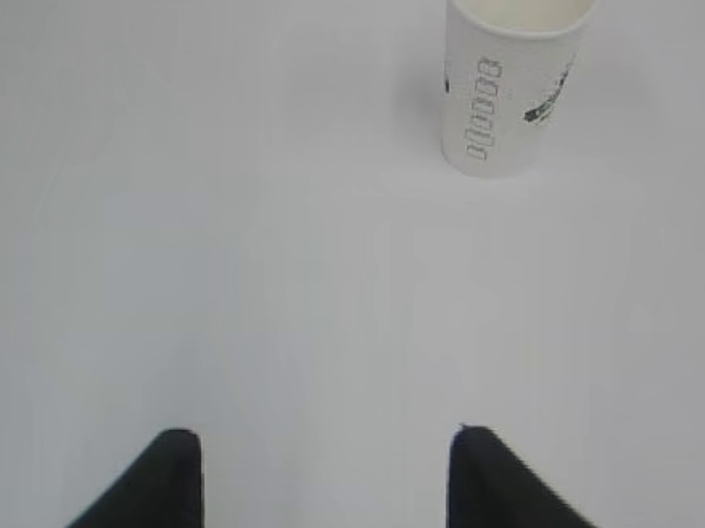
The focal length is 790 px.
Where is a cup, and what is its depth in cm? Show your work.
Location: (515, 47)
Endpoints: (445, 52), (576, 53)
Size in pixels = sqrt((576 - 445)^2 + (53 - 52)^2) = 131 px
Real size: about 6.7 cm
Depth = focal length * real size / size in pixels = 790 * 6.7 / 131 = 40.4 cm
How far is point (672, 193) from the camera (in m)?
0.469
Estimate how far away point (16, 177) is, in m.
0.496
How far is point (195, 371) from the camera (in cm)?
40.6
